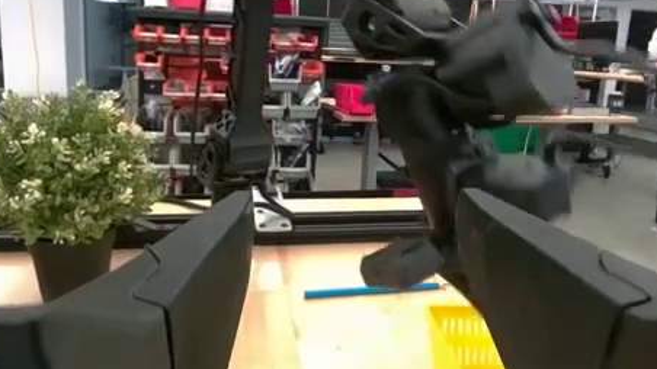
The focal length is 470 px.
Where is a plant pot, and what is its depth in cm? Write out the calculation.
Location: (71, 265)
Edge pixels: (35, 273), (109, 261)
Size in pixels = √((109 − 35)² + (273 − 261)²) = 75 px
Real size ≈ 7.1 cm
Depth = focal length × real size ÷ size in pixels = 470 × 7.1 ÷ 75 = 44.5 cm
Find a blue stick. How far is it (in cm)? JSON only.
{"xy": [340, 294], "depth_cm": 52.6}
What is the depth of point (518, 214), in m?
0.089
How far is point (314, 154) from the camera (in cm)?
262.1
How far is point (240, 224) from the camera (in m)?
0.089
